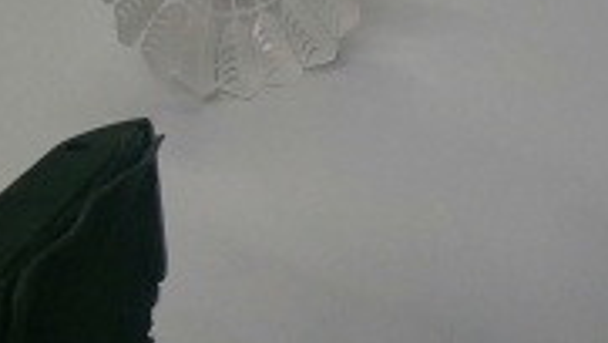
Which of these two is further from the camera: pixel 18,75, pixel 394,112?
Pixel 18,75

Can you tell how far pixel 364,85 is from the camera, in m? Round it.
0.19 metres

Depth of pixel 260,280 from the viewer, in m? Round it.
0.16 metres

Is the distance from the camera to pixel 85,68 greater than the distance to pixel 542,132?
Yes

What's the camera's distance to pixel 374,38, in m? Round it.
0.20 metres

